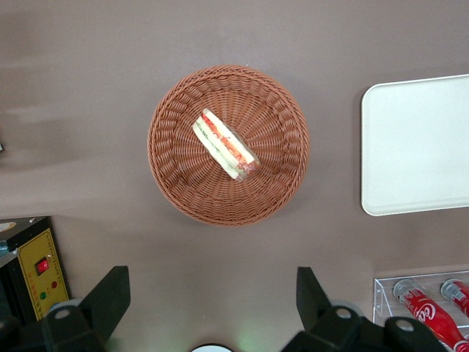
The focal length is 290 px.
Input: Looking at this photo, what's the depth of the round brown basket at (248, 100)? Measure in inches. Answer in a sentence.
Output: The depth of the round brown basket at (248, 100) is 20.9 inches.
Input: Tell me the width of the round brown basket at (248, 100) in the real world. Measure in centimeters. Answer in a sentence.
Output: In reality, the round brown basket at (248, 100) is 28.8 centimeters wide.
